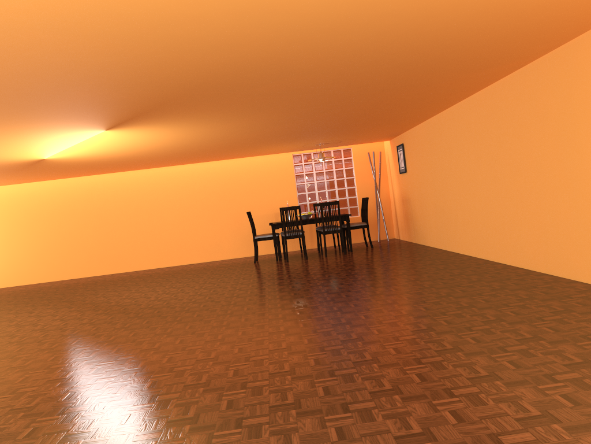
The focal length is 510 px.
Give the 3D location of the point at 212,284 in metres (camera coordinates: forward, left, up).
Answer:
(6.05, 0.98, -0.74)

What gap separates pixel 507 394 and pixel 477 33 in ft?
7.09

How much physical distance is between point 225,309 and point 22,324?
209 cm

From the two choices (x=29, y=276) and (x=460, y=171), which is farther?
(x=29, y=276)

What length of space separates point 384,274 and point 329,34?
2970 mm

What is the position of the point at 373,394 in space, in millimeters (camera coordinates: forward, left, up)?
(2118, -324, -713)

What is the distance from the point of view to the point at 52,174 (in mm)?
7774

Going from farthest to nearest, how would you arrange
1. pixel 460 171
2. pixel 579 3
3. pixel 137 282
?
pixel 137 282, pixel 460 171, pixel 579 3

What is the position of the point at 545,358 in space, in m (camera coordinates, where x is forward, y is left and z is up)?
(2.29, -1.12, -0.61)

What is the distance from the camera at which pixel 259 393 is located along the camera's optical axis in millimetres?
2284

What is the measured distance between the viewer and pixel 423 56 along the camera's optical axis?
3.49 metres

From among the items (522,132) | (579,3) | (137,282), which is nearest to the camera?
(579,3)

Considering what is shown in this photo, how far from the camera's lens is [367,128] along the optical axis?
6805mm

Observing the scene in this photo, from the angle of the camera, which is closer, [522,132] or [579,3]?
[579,3]

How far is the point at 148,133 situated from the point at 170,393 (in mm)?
3388

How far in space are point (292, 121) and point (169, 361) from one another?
3233 mm

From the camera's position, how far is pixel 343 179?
921 cm

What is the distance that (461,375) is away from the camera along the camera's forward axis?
7.25ft

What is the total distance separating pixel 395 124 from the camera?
266 inches

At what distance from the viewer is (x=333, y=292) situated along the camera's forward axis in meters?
4.56

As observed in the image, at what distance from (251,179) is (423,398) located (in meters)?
7.35

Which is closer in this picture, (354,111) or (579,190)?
(579,190)

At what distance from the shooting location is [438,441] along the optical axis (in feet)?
5.44
